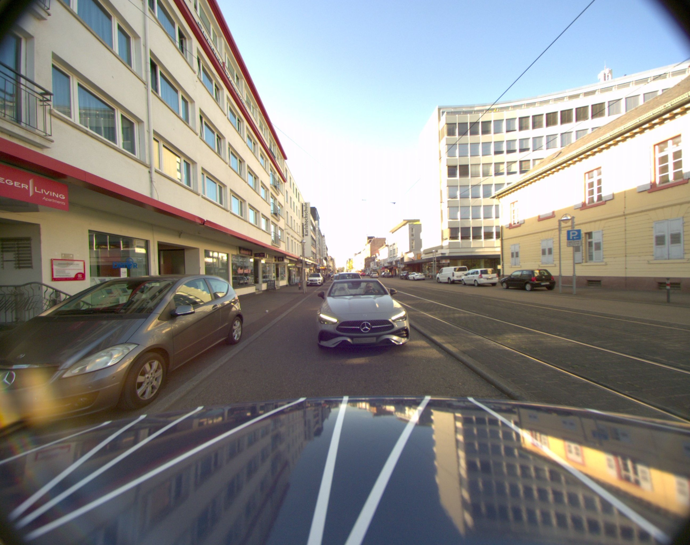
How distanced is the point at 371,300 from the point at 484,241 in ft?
124

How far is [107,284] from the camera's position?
7.22 meters

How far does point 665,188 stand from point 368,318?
18.2m

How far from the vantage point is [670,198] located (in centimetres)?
1209

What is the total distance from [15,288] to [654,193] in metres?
24.8

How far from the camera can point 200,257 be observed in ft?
37.3

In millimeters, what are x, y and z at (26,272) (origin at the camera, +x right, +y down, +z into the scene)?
(-6837, -49, 5179)

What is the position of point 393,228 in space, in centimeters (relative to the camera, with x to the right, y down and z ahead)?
(1439, -1422, 7395)

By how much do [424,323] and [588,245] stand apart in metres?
16.9

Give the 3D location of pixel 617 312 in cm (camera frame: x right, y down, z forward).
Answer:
(968, 134, 865)

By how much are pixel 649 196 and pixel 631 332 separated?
1305 cm

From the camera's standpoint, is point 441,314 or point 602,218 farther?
point 602,218

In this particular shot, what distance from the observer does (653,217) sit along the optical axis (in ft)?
41.8

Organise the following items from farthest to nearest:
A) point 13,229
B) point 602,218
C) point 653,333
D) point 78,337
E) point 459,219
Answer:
point 459,219 → point 602,218 → point 653,333 → point 13,229 → point 78,337

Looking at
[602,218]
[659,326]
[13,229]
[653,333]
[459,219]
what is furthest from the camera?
[459,219]

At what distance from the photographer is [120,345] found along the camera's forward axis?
9.20 ft

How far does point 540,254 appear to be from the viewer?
65.8 feet

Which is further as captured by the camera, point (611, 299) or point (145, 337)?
point (611, 299)

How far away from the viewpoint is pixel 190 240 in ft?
34.8

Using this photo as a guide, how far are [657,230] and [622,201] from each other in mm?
2442

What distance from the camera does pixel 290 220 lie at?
3268 centimetres

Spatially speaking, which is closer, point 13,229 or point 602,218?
point 13,229

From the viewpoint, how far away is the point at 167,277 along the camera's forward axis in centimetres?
1171
